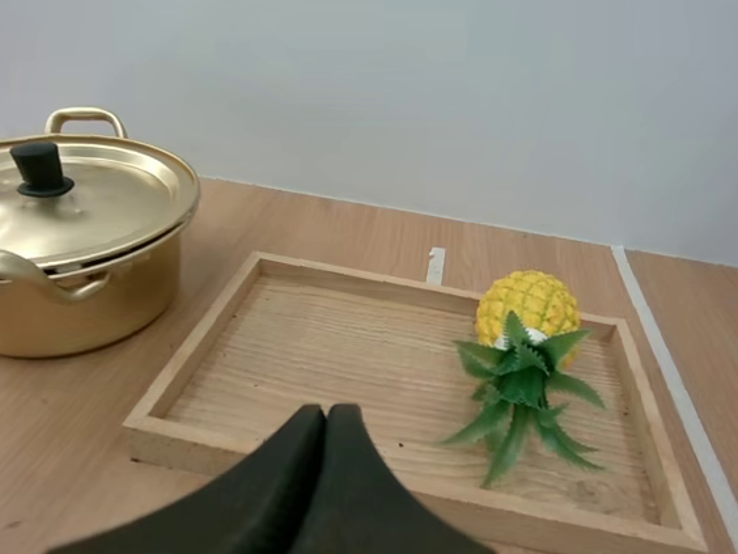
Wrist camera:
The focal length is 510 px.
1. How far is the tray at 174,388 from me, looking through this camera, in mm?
261 millimetres
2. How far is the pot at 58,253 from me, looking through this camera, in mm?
259 millimetres
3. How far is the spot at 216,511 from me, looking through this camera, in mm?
65 millimetres
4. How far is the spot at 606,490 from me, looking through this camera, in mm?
241 millimetres
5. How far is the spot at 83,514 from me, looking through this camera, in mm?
221 millimetres
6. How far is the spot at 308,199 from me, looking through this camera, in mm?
488 millimetres
